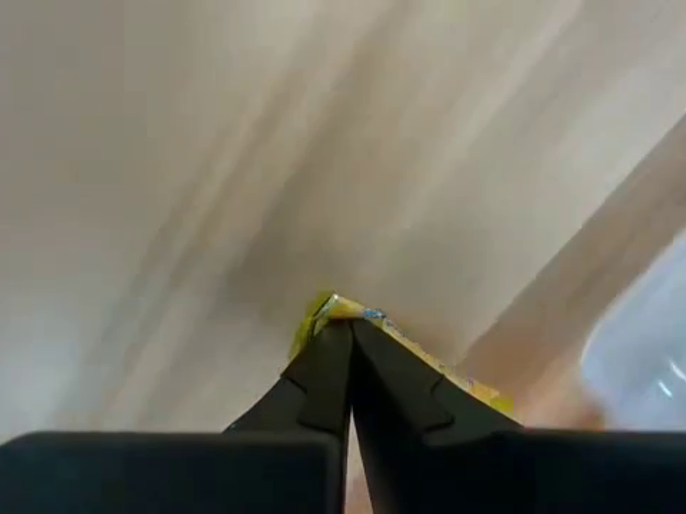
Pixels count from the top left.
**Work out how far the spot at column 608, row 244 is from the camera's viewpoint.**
Somewhere near 10.0 cm.

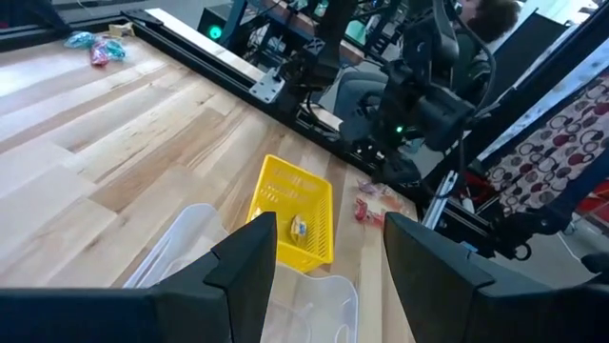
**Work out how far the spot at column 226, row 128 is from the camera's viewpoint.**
Somewhere near 55.3 cm.

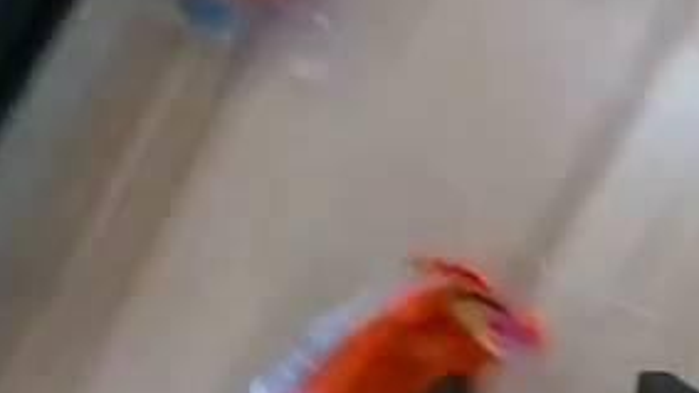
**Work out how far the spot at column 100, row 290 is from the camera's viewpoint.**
Somewhere near 14.9 cm.

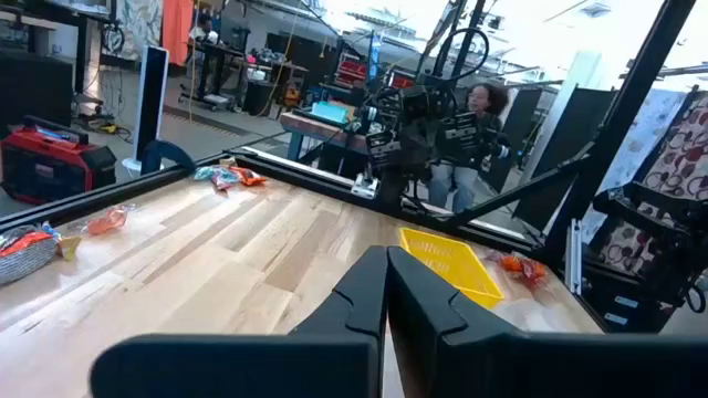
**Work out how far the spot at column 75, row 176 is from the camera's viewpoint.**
Somewhere near 181.5 cm.

